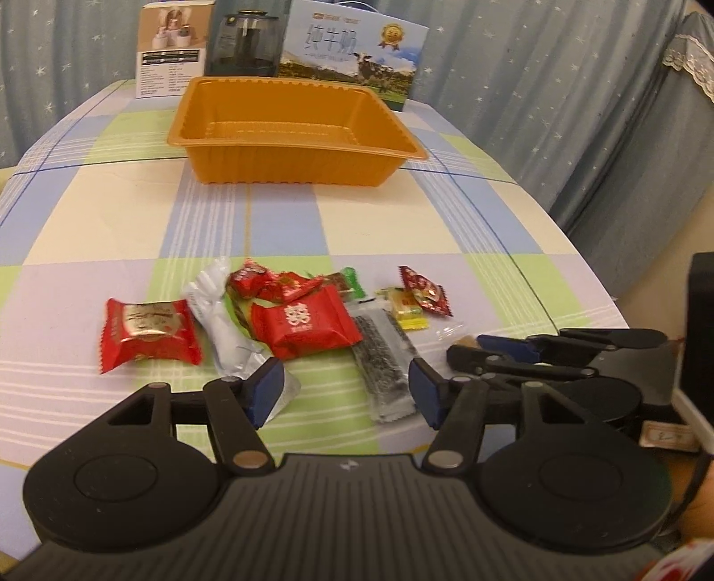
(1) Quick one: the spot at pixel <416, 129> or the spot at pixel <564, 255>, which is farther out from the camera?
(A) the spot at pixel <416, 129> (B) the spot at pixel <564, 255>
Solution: A
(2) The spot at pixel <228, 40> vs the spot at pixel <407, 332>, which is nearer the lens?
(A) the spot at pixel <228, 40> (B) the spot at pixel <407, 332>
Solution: B
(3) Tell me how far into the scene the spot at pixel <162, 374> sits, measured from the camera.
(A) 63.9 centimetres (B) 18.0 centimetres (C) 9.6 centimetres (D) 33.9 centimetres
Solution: B
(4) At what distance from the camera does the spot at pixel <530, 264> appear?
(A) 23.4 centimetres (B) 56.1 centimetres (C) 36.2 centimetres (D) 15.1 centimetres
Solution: C
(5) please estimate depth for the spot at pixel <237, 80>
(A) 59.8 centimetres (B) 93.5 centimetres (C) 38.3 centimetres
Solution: C
